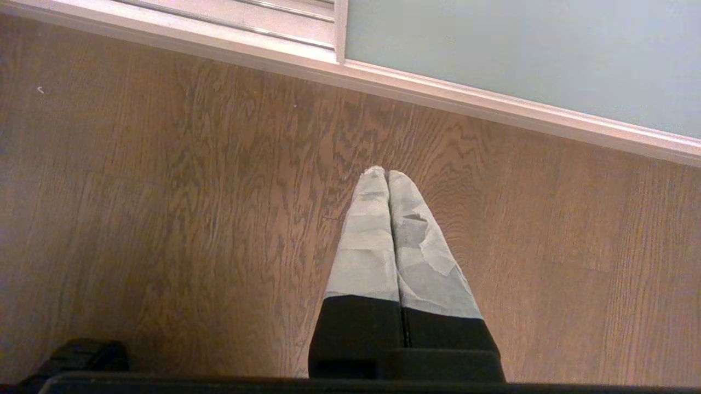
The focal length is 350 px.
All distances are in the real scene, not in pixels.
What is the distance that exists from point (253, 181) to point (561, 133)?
0.566 m

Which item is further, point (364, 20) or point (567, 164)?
point (567, 164)

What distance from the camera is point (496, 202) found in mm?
649

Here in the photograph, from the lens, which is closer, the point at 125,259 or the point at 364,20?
the point at 364,20

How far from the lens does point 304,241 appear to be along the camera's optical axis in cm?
62.0

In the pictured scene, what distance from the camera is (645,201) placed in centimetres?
67.5

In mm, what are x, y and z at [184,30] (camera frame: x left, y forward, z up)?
(256, 530, 256)

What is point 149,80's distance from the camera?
1.966ft

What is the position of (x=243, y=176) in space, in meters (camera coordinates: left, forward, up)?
(0.191, 0.611, 0.038)

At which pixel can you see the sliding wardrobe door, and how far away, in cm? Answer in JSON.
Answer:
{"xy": [519, 55], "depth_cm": 40.8}

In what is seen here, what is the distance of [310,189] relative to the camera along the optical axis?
0.620 m

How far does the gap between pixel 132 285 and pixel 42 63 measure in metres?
0.406

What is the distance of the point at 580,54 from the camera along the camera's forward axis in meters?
0.378

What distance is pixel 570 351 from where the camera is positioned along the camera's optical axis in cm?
66.8

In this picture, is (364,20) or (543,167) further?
(543,167)

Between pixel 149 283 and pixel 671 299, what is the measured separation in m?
0.984

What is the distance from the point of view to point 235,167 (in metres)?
0.610

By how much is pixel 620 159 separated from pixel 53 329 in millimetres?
1066
